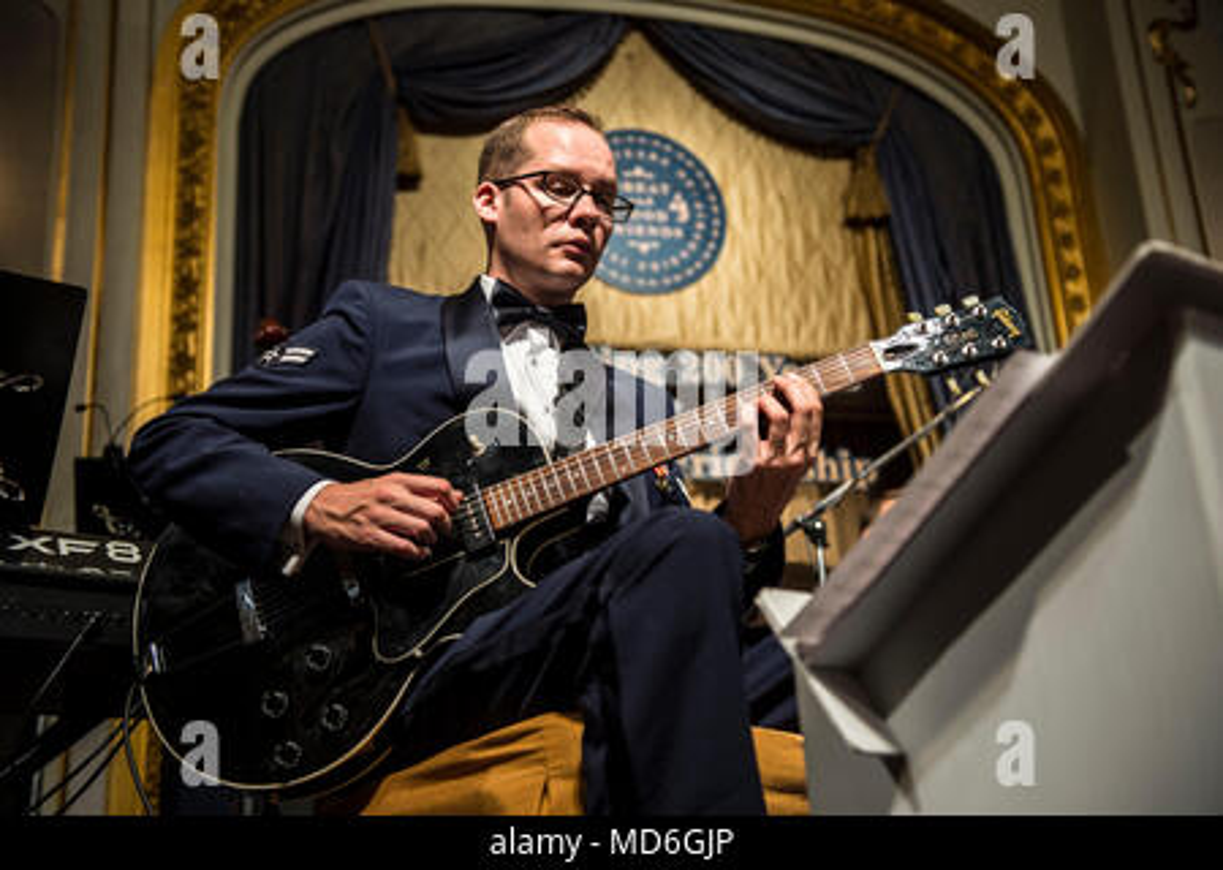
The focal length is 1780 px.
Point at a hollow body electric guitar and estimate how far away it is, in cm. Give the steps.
Position in the image: (387, 610)
Opposite edges: (150, 716), (998, 300)
Span in pixels = sqrt((998 - 150)^2 + (716 - 300)^2) = 945 px
Physical span ≈ 97.4 cm
Depth = focal length * physical span / span in pixels = 1780 * 97.4 / 945 = 183.5 cm
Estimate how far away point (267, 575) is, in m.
1.858
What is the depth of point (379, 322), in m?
2.036
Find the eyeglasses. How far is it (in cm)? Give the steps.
Position in the image: (572, 194)
Opposite edges: (493, 180), (631, 210)
Span in pixels = sqrt((631 - 493)^2 + (210 - 180)^2) = 141 px
Physical span ≈ 17.1 cm
Depth = focal length * physical span / span in pixels = 1780 * 17.1 / 141 = 215.9 cm
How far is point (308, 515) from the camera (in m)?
1.814
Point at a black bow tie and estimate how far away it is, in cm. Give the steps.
Position in the image: (539, 314)
Opposite edges: (493, 300), (585, 330)
Span in pixels = sqrt((585 - 493)^2 + (330 - 300)^2) = 97 px
Physical span ≈ 11.4 cm
Depth = focal length * physical span / span in pixels = 1780 * 11.4 / 97 = 209.2 cm
